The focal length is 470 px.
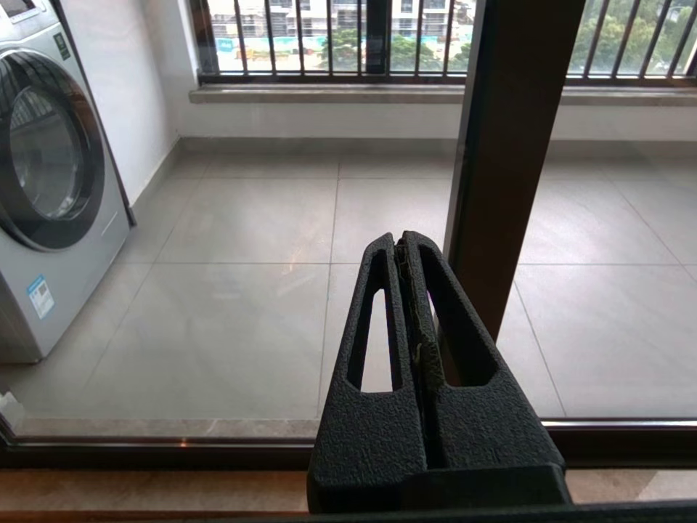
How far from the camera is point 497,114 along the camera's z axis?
44.6 cm

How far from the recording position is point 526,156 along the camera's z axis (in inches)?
18.38

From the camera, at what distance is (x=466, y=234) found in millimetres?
546

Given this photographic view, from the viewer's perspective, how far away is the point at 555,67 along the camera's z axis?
0.411 m

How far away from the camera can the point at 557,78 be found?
41.6 cm

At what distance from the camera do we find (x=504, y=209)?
51.6cm

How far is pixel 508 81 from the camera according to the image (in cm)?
42.4

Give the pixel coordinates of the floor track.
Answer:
[112, 444]
